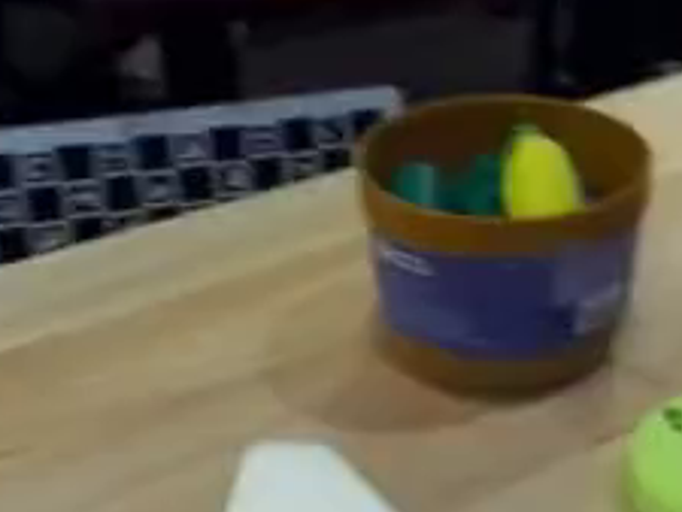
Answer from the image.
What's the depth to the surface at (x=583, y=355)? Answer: Around 49.6 centimeters.
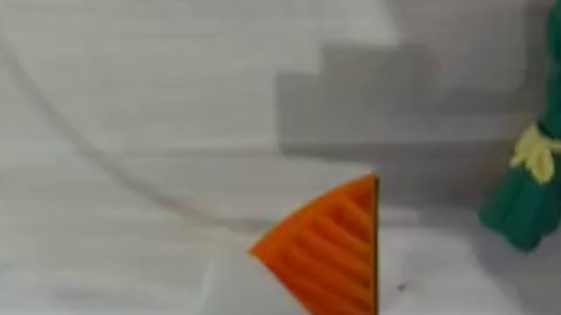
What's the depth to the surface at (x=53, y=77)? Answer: Around 25.7 centimeters.
